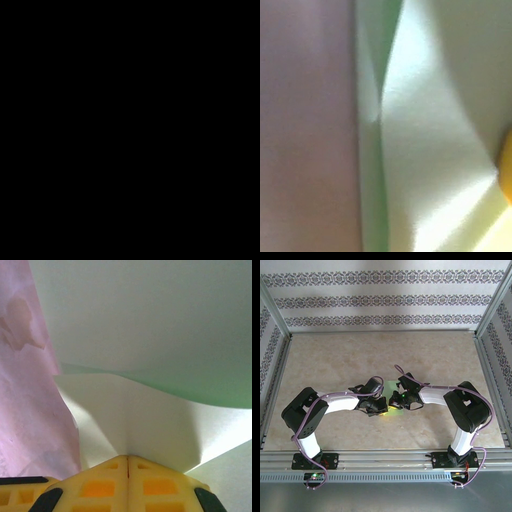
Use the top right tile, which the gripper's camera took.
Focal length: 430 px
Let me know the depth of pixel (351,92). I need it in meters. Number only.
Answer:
0.073
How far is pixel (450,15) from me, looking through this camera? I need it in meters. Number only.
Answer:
0.076
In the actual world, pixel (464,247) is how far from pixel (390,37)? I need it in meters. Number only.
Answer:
0.052
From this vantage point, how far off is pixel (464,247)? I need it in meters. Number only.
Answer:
0.096
